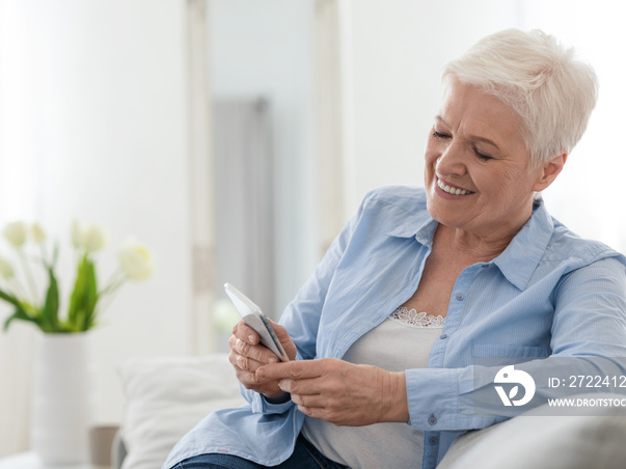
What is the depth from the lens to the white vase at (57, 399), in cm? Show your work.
Opposite edges: (59, 334), (59, 465)
Physical span across the line of sight ≈ 38.2 cm
Apparent span = 465 - 334 = 131 px
Focal length ≈ 690 px
Distance from the camera = focal length × physical span / apparent span = 690 × 38.2 / 131 = 201.2 cm
